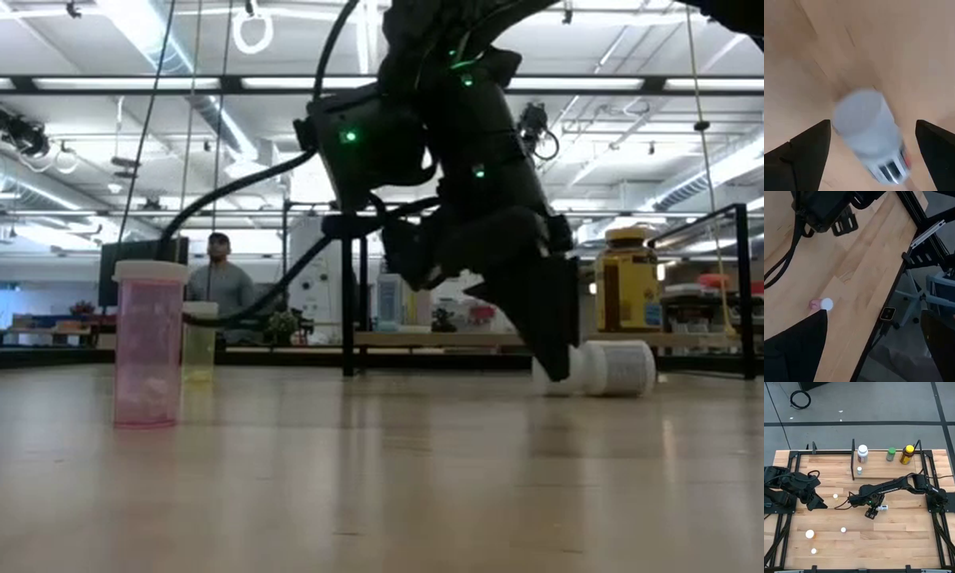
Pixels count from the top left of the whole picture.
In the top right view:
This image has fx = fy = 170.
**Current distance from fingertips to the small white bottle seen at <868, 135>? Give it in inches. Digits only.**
0.4

